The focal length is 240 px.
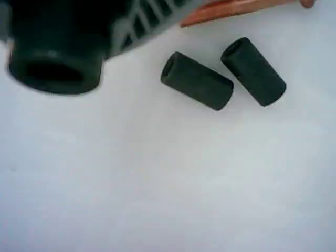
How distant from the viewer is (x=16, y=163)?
0.917ft

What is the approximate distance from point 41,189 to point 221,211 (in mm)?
198

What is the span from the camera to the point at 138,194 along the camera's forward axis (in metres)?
0.261

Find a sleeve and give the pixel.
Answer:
(53, 65)

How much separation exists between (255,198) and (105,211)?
0.160 metres

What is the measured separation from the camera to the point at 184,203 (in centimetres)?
25.5

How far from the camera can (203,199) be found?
25.6 cm

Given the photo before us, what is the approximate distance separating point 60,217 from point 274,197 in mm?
230

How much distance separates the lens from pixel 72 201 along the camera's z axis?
0.262m

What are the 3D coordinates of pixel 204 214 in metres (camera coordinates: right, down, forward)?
(0.041, 0.097, 0.250)

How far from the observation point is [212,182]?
0.856 feet

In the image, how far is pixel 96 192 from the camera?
0.264 m

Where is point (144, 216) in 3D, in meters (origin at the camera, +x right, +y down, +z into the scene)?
(-0.021, 0.100, 0.253)

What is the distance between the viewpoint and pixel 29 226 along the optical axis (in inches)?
10.07
